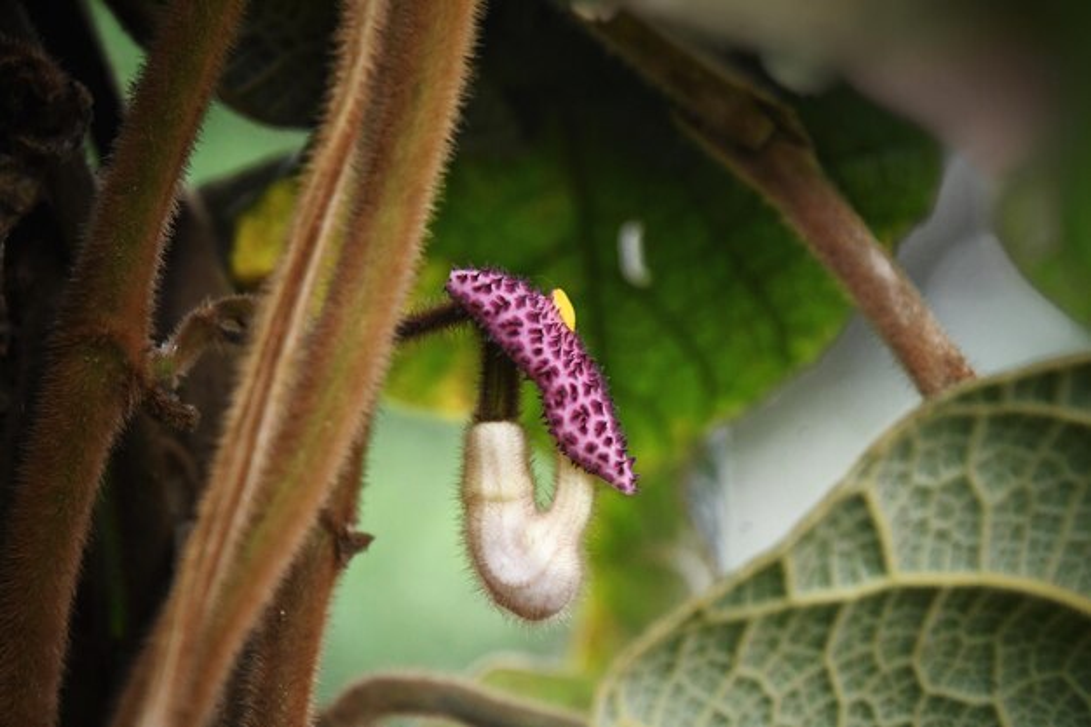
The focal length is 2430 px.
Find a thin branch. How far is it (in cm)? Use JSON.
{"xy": [793, 194], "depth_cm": 40.1}
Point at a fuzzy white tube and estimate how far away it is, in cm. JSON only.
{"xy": [518, 523], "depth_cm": 30.9}
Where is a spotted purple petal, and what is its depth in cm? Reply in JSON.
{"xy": [551, 368], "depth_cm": 31.3}
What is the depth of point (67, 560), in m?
0.31
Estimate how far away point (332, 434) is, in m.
0.28
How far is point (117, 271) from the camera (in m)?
0.31
